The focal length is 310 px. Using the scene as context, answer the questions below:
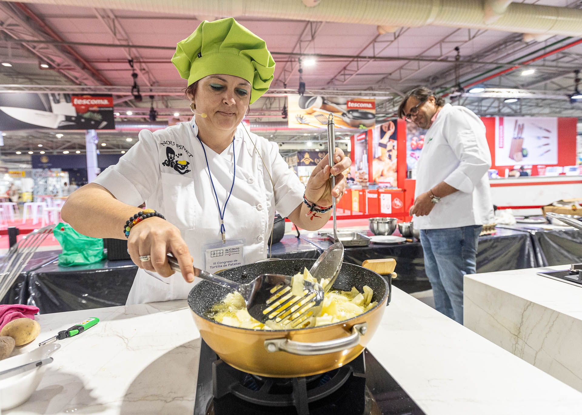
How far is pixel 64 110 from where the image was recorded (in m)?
6.82

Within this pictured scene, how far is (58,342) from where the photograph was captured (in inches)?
34.7

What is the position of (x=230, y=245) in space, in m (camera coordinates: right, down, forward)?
(-0.25, 0.16, 1.30)

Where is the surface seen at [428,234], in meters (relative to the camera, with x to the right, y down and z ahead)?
(1.03, 0.21, 2.36)

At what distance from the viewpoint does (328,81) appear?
10188mm

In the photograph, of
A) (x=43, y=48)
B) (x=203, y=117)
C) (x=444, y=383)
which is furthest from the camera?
(x=43, y=48)

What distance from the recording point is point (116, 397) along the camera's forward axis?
25.5 inches

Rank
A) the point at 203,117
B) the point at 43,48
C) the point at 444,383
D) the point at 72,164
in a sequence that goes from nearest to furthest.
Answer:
1. the point at 444,383
2. the point at 203,117
3. the point at 43,48
4. the point at 72,164

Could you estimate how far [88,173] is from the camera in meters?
9.30

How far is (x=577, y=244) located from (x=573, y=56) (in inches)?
339

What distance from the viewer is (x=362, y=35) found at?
7031mm

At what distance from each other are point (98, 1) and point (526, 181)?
24.2ft

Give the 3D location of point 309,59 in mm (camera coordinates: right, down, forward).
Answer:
(428, -3460, 7336)

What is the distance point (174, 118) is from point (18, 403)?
9.39 m

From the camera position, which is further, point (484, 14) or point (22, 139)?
point (22, 139)

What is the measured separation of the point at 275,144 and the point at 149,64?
823cm

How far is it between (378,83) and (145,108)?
8310 mm

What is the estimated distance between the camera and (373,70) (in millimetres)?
9461

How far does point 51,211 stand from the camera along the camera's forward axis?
10312 mm

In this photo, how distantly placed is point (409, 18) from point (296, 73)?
5.16 metres

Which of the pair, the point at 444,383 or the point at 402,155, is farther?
the point at 402,155

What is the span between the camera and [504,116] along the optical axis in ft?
45.3

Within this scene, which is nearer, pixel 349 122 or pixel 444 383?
pixel 444 383
